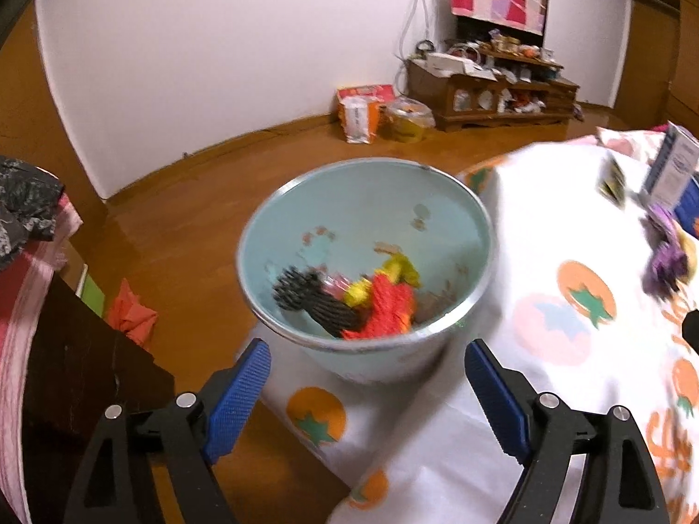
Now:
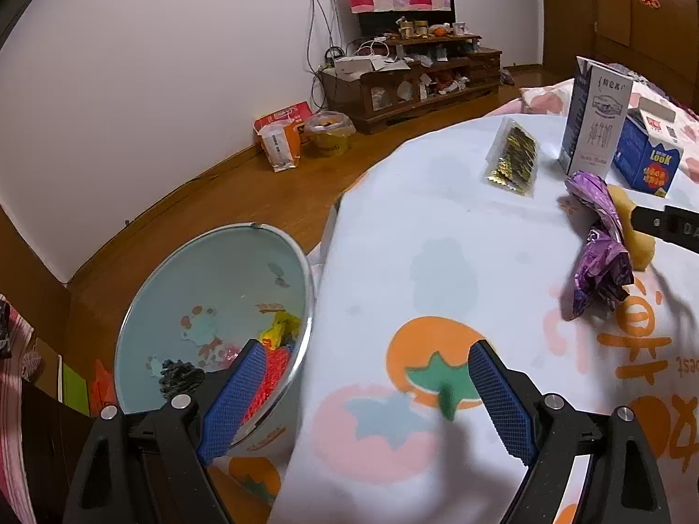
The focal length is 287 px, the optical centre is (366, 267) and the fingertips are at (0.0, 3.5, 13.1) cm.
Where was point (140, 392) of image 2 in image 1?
[258, 291]
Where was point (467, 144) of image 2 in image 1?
[584, 161]
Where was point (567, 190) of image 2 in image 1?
[645, 215]
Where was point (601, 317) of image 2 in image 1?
[663, 300]
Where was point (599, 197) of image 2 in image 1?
[667, 223]
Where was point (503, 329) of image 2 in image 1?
[615, 284]
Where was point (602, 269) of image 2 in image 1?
[670, 265]
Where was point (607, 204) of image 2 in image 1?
[672, 230]
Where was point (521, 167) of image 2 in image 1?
[619, 189]
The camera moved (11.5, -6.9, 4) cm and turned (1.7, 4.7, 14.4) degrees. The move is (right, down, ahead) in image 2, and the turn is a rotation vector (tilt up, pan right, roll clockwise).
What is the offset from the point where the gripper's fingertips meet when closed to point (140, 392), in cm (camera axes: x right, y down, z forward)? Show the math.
Match in image 1: (258, 291)
Lens distortion: too large to triangulate
Depth ≈ 19.3 cm
Right of the camera ≈ -22.0 cm
Down from the camera ≈ 12.2 cm
Offset = (right, down, depth) - fingertips = (-22.0, 12.2, 19.3) - (0.0, 3.5, 13.1) = (-22.0, 8.7, 6.2) cm
Is that point where the fingertips would close? no
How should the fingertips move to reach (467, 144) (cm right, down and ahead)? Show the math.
Match in image 1: (584, 161)
Lens distortion: too large to triangulate
Depth ≈ 27.3 cm
Right of the camera ≈ 10.8 cm
Down from the camera ≈ -13.1 cm
Offset = (right, down, depth) - fingertips = (10.8, -13.1, 27.3) - (0.0, 3.5, 13.1) = (10.8, -16.6, 14.2) cm
Is that point where the fingertips would close? no
